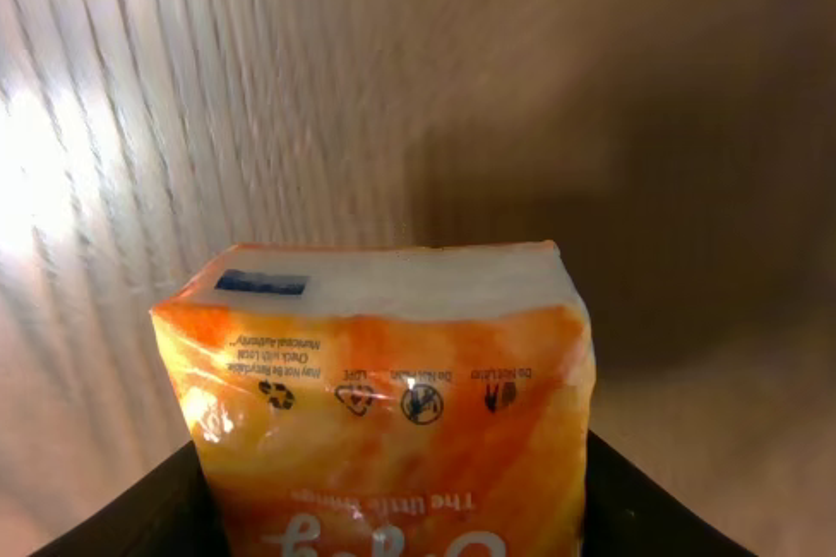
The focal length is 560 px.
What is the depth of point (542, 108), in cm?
12.2
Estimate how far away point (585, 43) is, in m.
0.12
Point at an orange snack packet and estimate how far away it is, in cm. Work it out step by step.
Position in the image: (382, 369)
Endpoints: (179, 403), (587, 398)
Apparent size = sqrt((587 - 179)**2 + (403 - 398)**2) = 408 px
Physical size ~ 4.9 cm
Depth = focal length * physical size / apparent size = 560 * 4.9 / 408 = 6.7 cm
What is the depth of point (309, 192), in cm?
12.8
